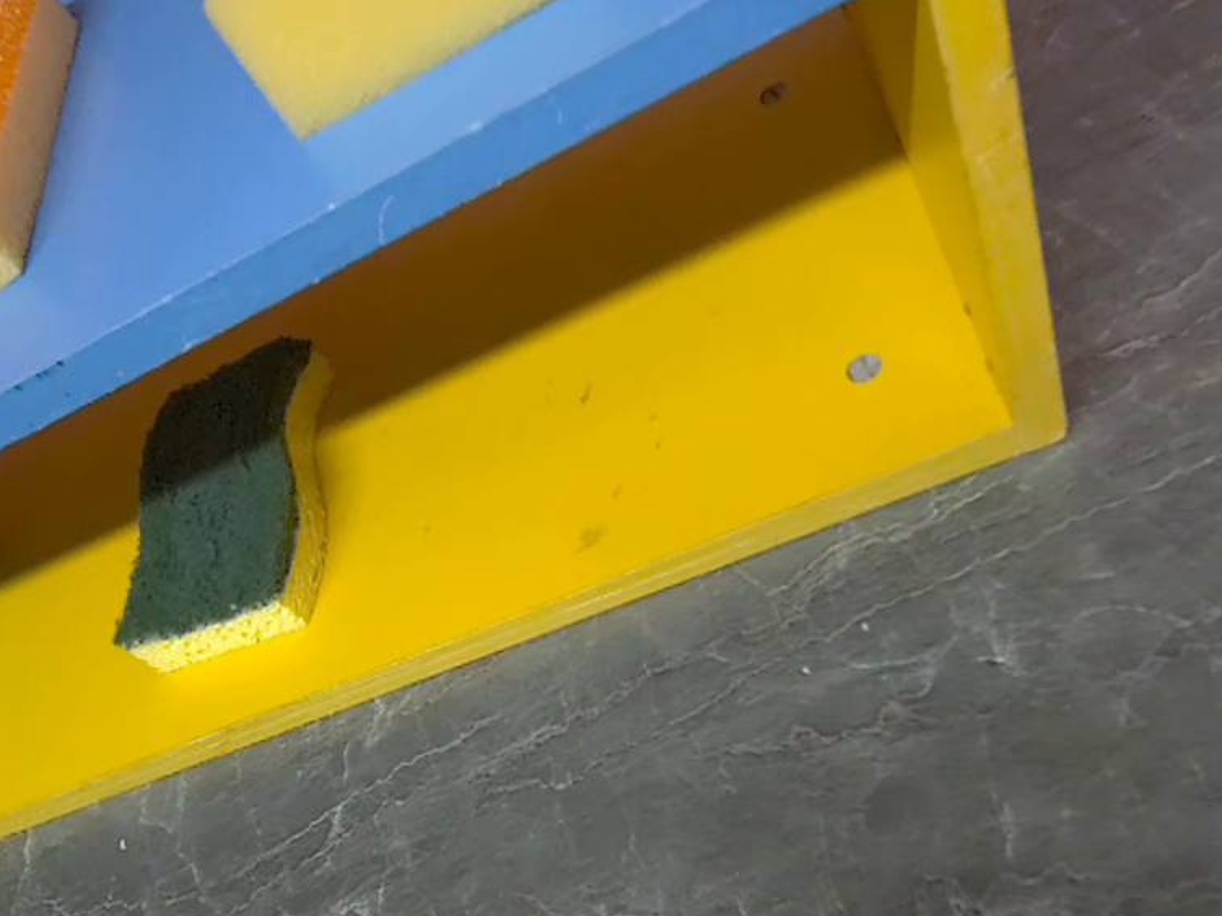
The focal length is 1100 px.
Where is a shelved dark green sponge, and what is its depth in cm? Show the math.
Pixel: (231, 505)
Endpoints: (212, 656), (257, 349)
Size in the image = sqrt((257 - 212)**2 + (656 - 349)**2) = 310 px
Real size ~ 11.3 cm
Distance = focal length * real size / size in the image = 1100 * 11.3 / 310 = 40.1 cm
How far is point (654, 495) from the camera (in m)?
0.319
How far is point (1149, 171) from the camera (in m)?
0.308
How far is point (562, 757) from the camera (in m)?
0.306
